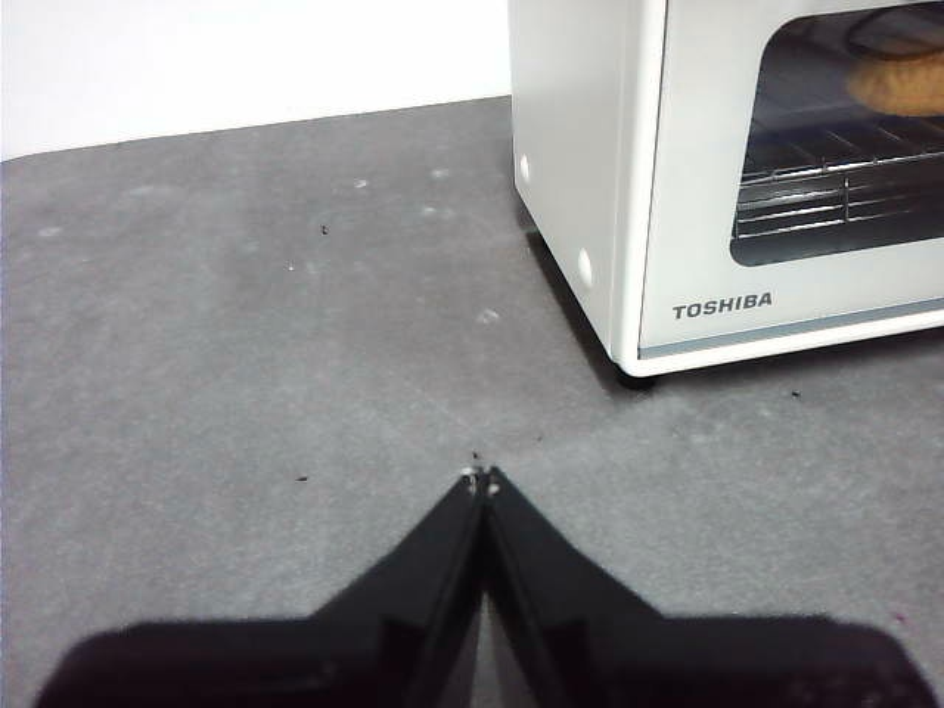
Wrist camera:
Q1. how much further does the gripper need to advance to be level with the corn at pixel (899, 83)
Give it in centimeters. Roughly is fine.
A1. Estimated 16 centimeters.

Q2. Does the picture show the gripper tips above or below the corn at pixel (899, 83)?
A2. The gripper tips appear below the corn at pixel (899, 83) in the picture.

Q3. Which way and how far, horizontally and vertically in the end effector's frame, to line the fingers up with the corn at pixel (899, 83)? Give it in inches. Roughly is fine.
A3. It's 6 inches right and 3 inches up in the gripper's frame.

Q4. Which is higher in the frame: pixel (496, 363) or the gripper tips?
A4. Pixel (496, 363) is higher in the frame.

